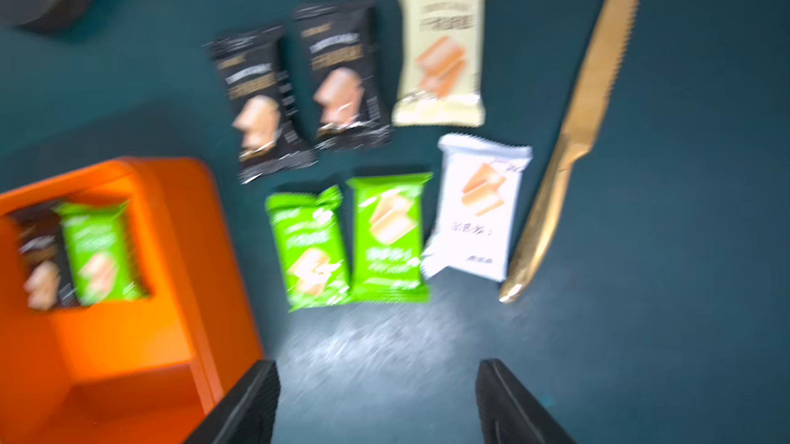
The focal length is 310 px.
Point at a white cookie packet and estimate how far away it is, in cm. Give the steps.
Location: (483, 166)
Opposite edges: (438, 205), (513, 215)
Size in pixels = sqrt((513 - 438)^2 + (215 - 205)^2) = 76 px
True size ≈ 4.9 cm
Distance from the camera = focal length * true size / size in pixels = 310 * 4.9 / 76 = 20.0 cm
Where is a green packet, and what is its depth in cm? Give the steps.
Location: (386, 280)
Opposite edges: (389, 176), (391, 302)
Size in pixels = sqrt((391 - 389)^2 + (302 - 176)^2) = 126 px
True size ≈ 8.1 cm
Distance from the camera = focal length * true size / size in pixels = 310 * 8.1 / 126 = 19.9 cm
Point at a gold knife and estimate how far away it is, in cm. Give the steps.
Location: (589, 102)
Opposite edges: (564, 117), (599, 130)
Size in pixels = sqrt((599 - 564)^2 + (130 - 117)^2) = 37 px
True size ≈ 2.2 cm
Distance from the camera = focal length * true size / size in pixels = 310 * 2.2 / 37 = 18.4 cm
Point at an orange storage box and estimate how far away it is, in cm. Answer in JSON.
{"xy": [94, 385], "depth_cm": 27.2}
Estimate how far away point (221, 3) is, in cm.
21.8
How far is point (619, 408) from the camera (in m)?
0.21
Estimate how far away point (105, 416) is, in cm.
27.4
